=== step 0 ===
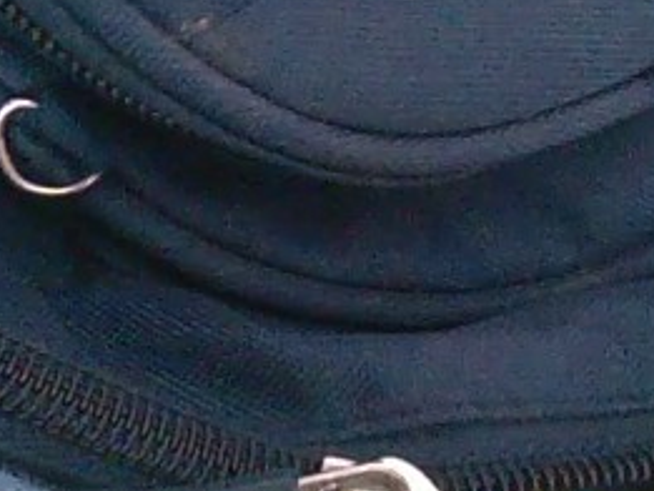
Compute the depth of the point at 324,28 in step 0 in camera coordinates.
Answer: 11.2 cm
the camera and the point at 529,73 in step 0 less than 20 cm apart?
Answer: Yes
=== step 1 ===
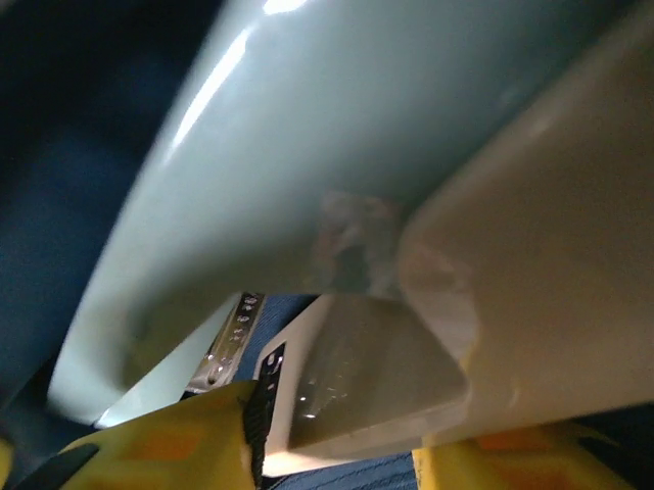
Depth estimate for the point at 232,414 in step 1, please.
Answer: 7.2 cm
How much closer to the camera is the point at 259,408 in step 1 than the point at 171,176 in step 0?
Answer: 3.5 cm
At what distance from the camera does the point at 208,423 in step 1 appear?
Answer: 7.0 cm
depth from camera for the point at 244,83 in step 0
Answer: 10.9 cm
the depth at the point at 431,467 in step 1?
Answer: 6.6 cm
